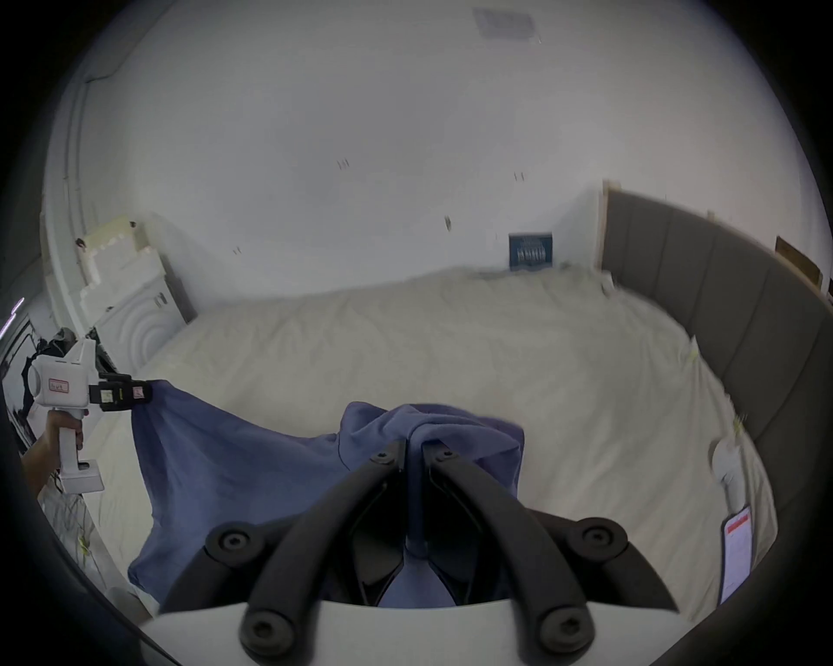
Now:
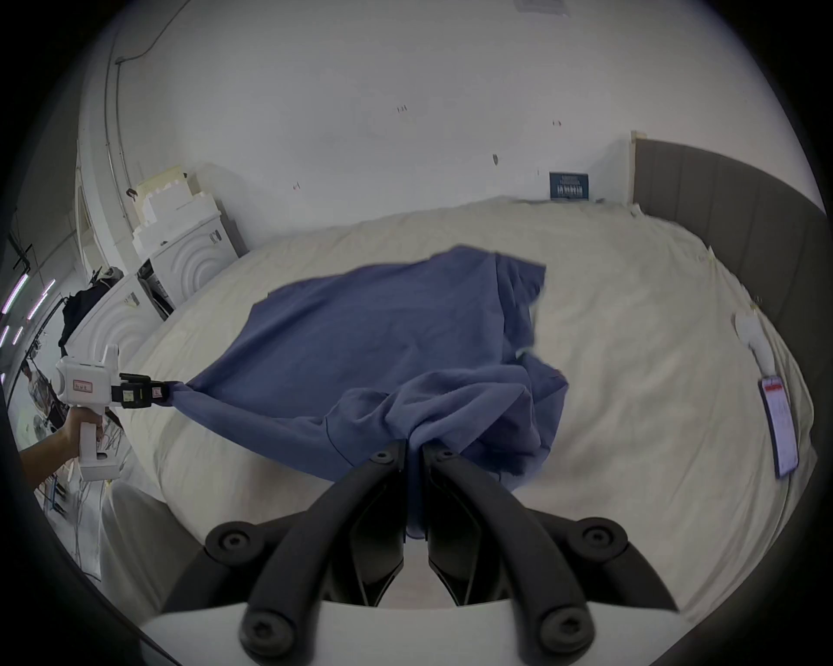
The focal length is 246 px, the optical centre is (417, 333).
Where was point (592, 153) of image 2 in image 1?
[558, 208]
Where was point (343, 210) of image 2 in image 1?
[285, 280]
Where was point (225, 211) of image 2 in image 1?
[171, 269]
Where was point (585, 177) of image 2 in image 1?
[548, 238]
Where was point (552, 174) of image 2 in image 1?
[512, 238]
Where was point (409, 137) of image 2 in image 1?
[351, 200]
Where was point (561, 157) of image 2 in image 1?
[523, 215]
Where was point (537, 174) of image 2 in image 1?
[495, 239]
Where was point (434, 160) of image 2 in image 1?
[379, 227]
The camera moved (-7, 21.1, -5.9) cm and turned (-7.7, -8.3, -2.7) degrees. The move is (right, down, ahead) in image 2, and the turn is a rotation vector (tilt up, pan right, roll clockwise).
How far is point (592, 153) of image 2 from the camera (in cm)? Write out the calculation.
In image 1: (558, 208)
Lens distortion: too large to triangulate
Depth ≈ 65.3 cm
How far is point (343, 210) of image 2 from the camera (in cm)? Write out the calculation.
In image 1: (285, 280)
Lens distortion: too large to triangulate
Depth ≈ 111.0 cm
